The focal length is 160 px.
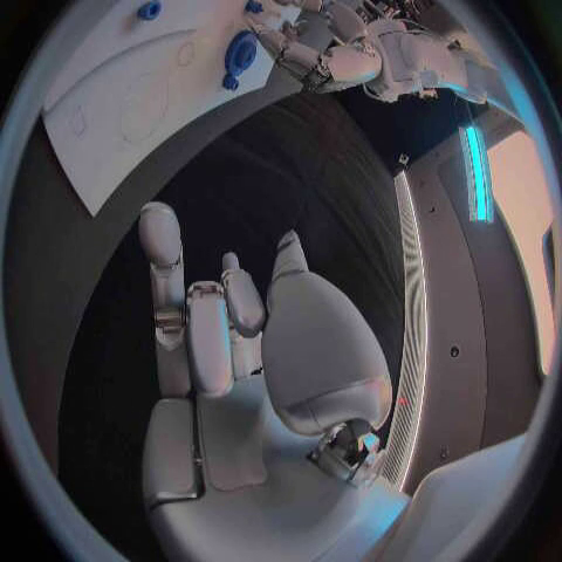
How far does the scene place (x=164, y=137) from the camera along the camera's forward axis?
0.137 m

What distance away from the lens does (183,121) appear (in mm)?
151
